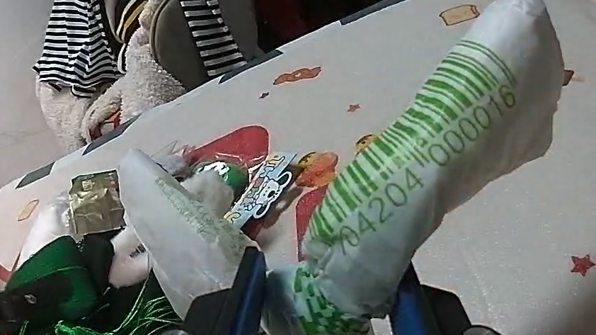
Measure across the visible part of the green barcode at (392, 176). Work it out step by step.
Actual span ≈ 5.9 cm
Opposite edges: (331, 244), (500, 57)
Span in pixels = √((500 − 331)² + (244 − 57)²) = 252 px
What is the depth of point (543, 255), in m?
0.195
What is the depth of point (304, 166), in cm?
34.0
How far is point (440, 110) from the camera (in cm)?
9.7
